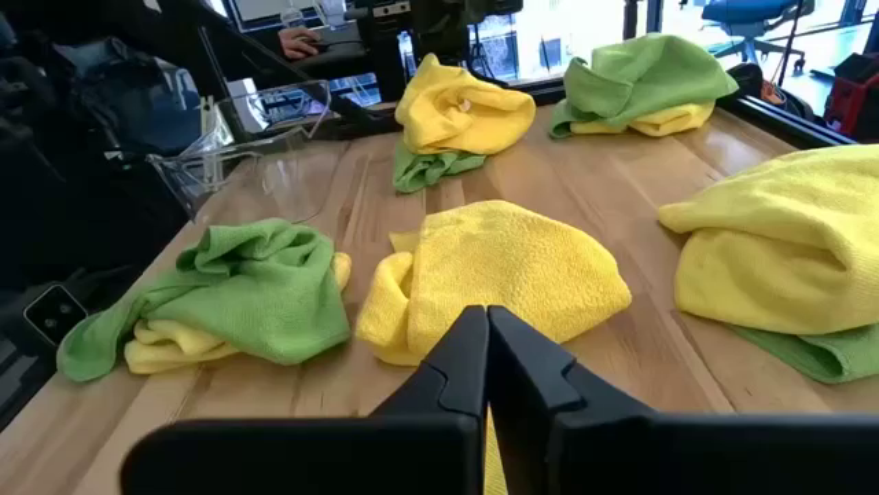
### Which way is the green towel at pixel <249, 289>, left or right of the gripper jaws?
left

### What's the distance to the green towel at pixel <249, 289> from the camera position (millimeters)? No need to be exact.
340

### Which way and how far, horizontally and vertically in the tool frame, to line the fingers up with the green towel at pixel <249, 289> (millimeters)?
left by 164, down by 93

